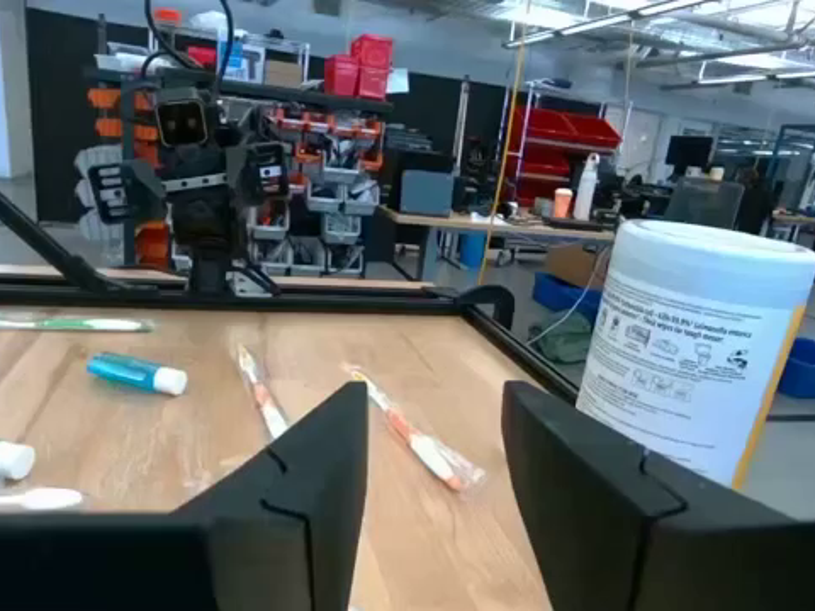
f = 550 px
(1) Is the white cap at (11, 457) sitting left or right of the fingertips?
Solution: left
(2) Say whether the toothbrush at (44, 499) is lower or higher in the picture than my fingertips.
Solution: lower
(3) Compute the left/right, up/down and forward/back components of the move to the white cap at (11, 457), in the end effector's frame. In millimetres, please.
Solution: 256 millimetres left, 163 millimetres down, 205 millimetres forward
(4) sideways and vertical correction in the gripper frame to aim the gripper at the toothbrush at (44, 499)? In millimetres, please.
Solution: 222 millimetres left, 176 millimetres down
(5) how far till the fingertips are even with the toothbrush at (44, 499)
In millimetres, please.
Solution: approx. 180 millimetres
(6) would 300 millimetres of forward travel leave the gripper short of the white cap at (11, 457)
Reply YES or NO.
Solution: NO
